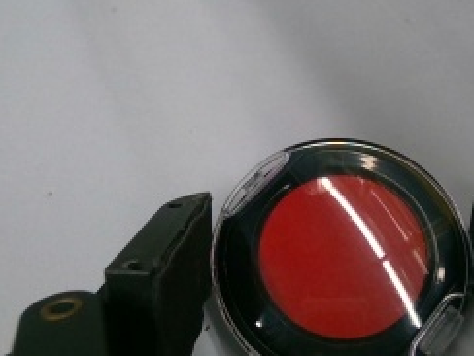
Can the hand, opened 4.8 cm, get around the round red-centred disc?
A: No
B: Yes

B

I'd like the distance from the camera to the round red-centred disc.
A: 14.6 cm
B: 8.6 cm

B

